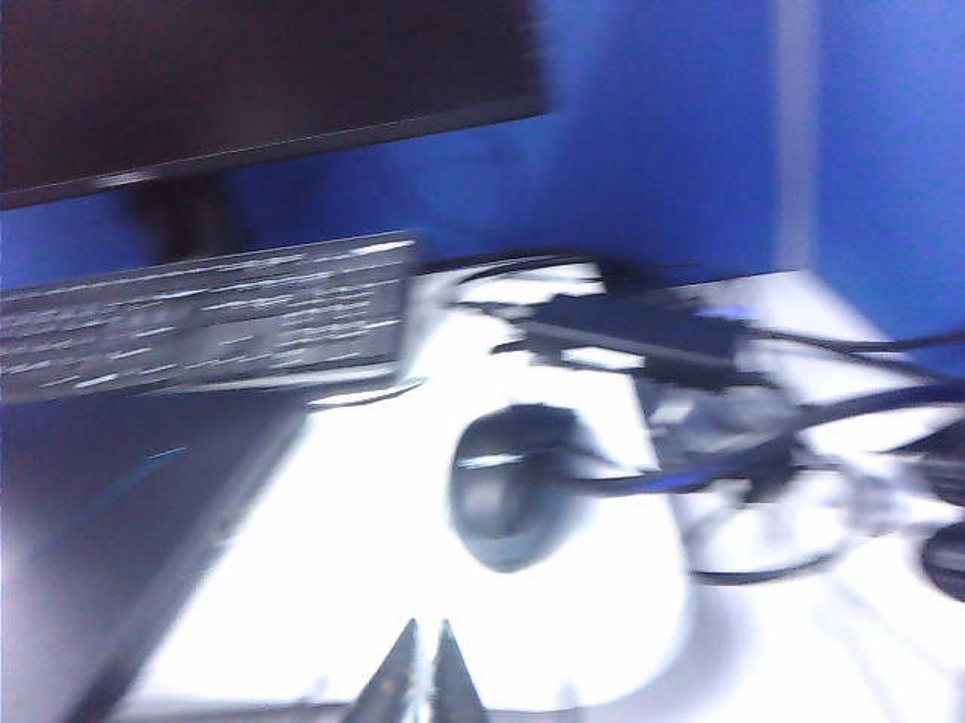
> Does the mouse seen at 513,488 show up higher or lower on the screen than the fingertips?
higher
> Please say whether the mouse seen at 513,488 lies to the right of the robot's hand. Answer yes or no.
yes
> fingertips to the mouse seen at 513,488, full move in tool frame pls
15 mm to the right, then 100 mm down, then 138 mm forward
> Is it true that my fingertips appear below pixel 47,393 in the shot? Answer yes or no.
yes
